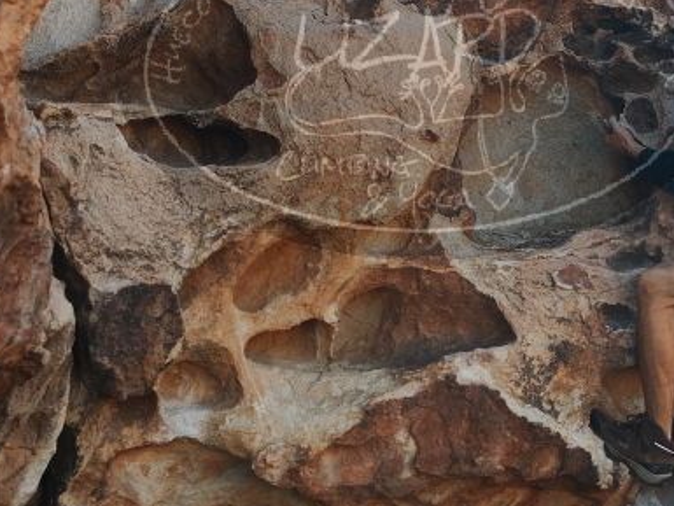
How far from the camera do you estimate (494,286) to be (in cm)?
476

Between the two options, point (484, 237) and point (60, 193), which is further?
point (484, 237)

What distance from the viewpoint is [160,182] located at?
4286mm

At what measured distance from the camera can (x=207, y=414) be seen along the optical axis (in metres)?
4.40

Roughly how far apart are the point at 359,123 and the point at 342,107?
8 centimetres

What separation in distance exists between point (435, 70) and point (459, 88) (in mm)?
144

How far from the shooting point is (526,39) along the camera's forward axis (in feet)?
17.3

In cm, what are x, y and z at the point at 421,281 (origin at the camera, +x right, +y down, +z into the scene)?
(30, 10, 468)

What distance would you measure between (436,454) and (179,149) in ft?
4.52

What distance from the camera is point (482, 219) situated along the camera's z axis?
5.15 meters

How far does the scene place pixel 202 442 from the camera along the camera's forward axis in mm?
4381

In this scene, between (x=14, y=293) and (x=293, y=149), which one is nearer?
(x=14, y=293)

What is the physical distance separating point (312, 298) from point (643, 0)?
6.82ft

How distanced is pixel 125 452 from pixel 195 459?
0.86ft

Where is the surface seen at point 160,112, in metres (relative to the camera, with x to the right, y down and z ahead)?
(-0.60, -0.48, 4.55)

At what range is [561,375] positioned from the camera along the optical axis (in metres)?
4.76

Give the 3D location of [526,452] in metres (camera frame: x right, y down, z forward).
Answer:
(0.68, 0.71, 4.66)

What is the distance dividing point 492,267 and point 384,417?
0.73 meters

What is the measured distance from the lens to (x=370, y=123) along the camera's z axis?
4562 millimetres

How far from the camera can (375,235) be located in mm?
4634

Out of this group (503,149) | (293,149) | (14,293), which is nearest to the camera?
(14,293)

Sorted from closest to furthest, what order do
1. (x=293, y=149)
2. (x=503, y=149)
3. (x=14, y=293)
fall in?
1. (x=14, y=293)
2. (x=293, y=149)
3. (x=503, y=149)
